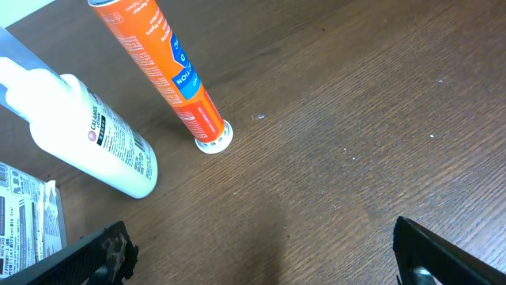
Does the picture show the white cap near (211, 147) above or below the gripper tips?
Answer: above
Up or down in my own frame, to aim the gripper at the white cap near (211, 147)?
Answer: down
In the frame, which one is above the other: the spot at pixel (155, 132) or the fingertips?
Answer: the spot at pixel (155, 132)
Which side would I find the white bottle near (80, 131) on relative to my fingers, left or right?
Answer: left
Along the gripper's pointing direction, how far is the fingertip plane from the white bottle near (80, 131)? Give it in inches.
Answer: 2.6 inches
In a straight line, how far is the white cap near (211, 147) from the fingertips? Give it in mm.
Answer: 135 millimetres
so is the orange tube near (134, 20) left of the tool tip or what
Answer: yes
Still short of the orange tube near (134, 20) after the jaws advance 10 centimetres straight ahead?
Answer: no
